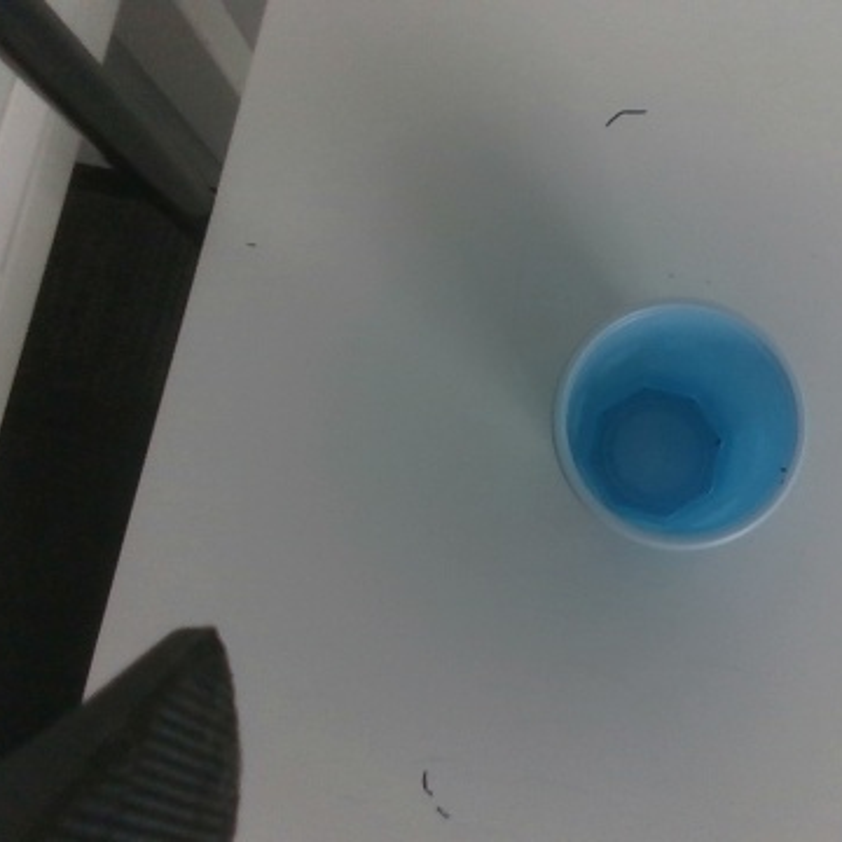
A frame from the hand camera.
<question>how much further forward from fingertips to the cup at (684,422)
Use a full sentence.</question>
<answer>Moving straight along its axis, the tool tip reaches the level of the cup at (684,422) after 25.6 cm.</answer>
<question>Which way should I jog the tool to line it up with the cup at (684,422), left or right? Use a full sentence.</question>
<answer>To line up with the cup at (684,422), the gripper must shift right.</answer>
